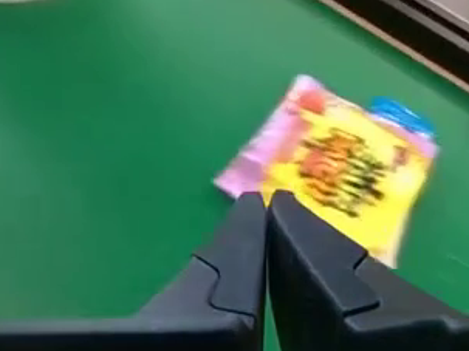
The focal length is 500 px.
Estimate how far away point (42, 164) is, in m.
0.23
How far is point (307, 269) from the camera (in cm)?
7.1
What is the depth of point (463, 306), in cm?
22.2
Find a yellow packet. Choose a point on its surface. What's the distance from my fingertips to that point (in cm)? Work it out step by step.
Where the fingertips would meet: pixel (270, 212), depth ≈ 10.9 cm
Yellow packet: pixel (339, 158), depth ≈ 23.4 cm
Forward = object depth - fingertip depth = 23.4 - 10.9 = 12.5 cm
Right of the fingertips ≈ 4.4 cm
Down from the fingertips ≈ -0.4 cm
Distance = sqrt(forward^2 + right^2 + down^2) = sqrt(12.5^2 + 4.4^2 + (-0.4)^2) = 13.3 cm
